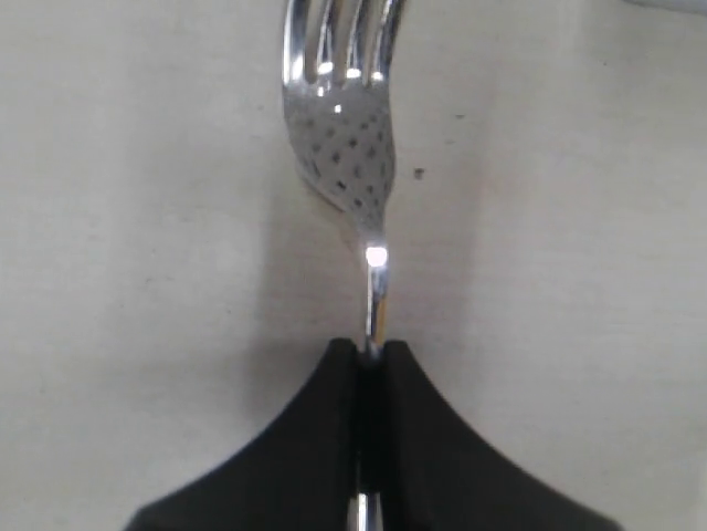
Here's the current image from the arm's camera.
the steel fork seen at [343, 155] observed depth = 12 cm.
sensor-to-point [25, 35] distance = 11 cm.
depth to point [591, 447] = 13 cm.
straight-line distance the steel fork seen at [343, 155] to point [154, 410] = 7 cm.
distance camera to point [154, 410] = 12 cm.
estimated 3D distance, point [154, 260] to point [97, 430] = 4 cm.
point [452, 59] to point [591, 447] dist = 10 cm.
